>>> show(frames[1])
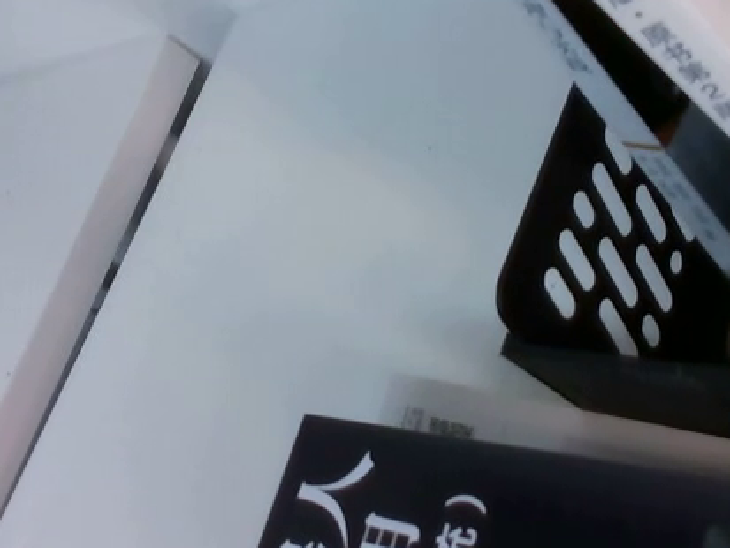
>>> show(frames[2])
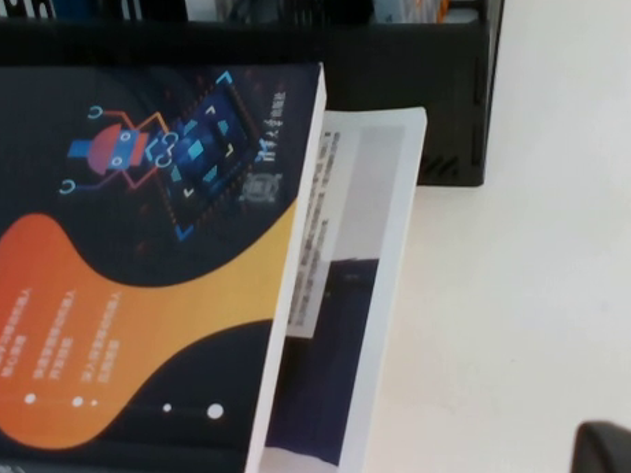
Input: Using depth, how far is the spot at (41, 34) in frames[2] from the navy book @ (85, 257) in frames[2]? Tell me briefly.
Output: About 131 millimeters.
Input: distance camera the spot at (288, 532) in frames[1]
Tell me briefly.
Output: Close to 333 millimeters.
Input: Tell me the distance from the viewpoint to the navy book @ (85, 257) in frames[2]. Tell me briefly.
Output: Somewhere near 280 millimeters.
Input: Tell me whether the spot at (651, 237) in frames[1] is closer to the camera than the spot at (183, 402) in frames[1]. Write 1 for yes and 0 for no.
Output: 1
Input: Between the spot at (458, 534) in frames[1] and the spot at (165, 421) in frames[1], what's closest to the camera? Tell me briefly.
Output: the spot at (458, 534) in frames[1]
